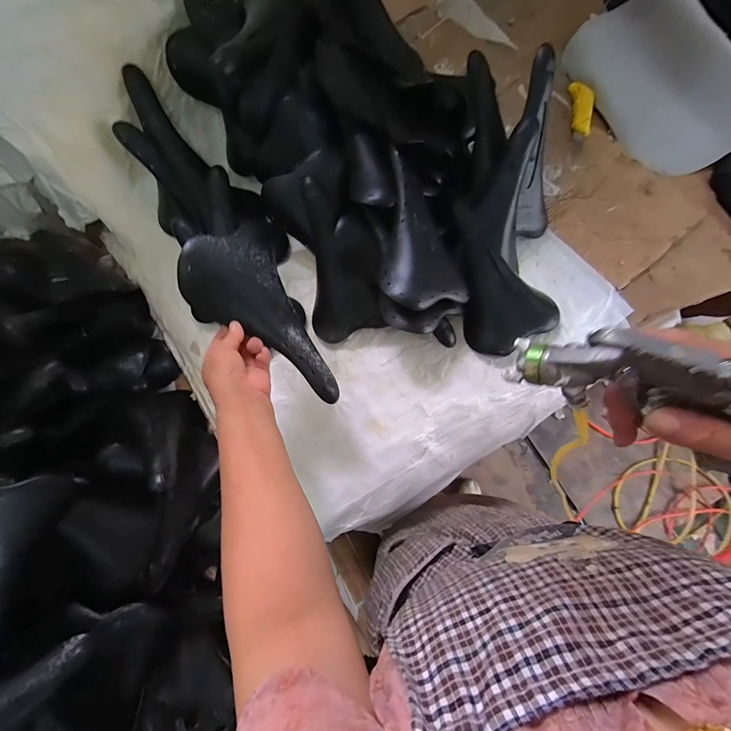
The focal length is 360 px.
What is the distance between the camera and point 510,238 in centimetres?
58.8

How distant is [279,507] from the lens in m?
0.314

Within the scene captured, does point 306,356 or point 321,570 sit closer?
point 321,570

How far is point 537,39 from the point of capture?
742 millimetres

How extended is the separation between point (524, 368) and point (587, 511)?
1.239m

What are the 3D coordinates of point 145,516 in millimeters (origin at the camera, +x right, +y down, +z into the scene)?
(-350, 240, 570)

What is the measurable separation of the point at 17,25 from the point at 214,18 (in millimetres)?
258

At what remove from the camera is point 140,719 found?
19.31 inches

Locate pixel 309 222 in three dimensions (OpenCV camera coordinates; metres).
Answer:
(-0.089, -0.226, 0.565)

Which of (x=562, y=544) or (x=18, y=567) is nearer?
(x=562, y=544)

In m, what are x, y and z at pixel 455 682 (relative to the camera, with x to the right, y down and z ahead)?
(0.048, 0.168, 0.190)

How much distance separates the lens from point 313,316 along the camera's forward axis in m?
0.625

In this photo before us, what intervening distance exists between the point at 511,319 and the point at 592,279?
164mm

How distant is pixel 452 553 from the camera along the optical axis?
1.349 feet

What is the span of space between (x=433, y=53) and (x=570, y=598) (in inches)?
36.40

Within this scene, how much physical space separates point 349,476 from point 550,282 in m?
0.469

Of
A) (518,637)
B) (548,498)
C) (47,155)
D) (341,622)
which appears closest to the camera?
(518,637)

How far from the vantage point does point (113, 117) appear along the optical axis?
602 millimetres

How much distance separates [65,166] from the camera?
600 mm

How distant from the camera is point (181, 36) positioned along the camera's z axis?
0.551 m

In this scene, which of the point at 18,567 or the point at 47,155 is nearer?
the point at 18,567

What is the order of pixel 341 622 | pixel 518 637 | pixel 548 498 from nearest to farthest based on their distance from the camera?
1. pixel 518 637
2. pixel 341 622
3. pixel 548 498

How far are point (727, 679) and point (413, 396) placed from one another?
17.46 inches
